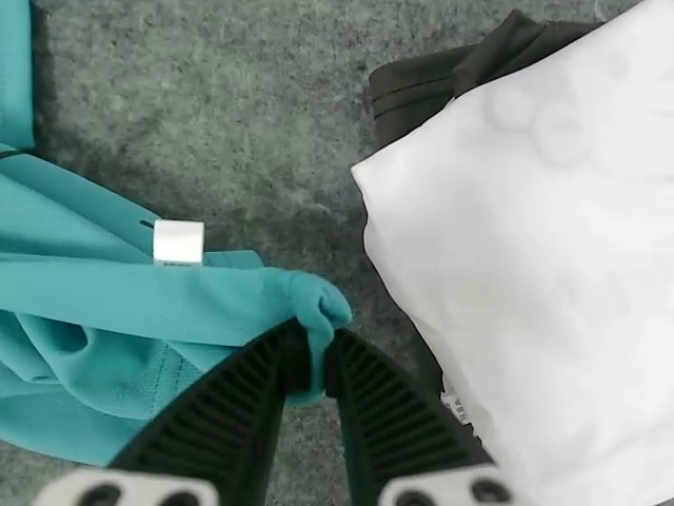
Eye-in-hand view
Determine whether pixel (91, 99) or pixel (129, 375) is closer to the camera. -> pixel (129, 375)
Give the depth of pixel (251, 276) relative to the camera. -> 0.139 m
Looking at this photo, is pixel (328, 251) or pixel (215, 344) farther from where the picture was taken? -> pixel (328, 251)
